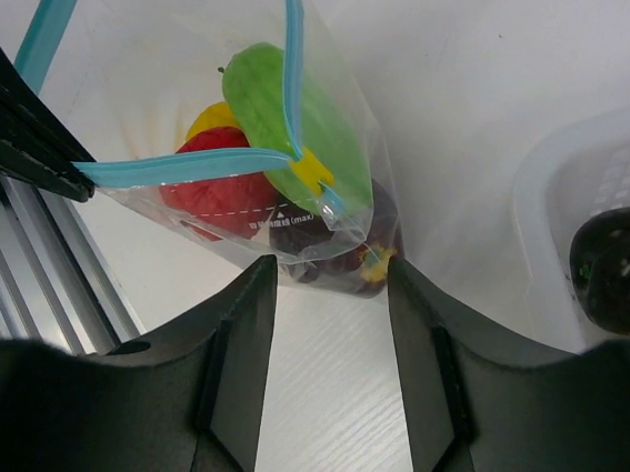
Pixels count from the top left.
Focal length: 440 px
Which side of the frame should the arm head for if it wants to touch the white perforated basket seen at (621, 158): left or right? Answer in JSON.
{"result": "right"}

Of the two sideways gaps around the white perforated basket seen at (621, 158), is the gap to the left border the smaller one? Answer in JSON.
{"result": "no"}

